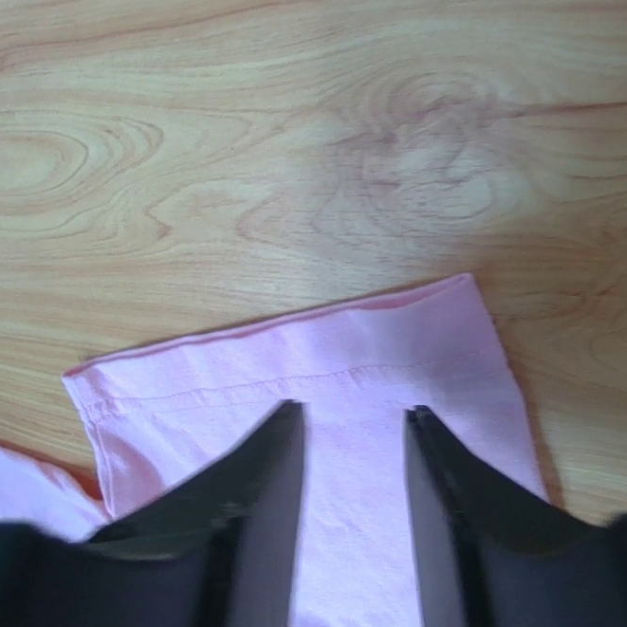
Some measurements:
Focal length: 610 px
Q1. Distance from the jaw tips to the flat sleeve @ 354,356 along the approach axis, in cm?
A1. That'd be 1.9 cm.

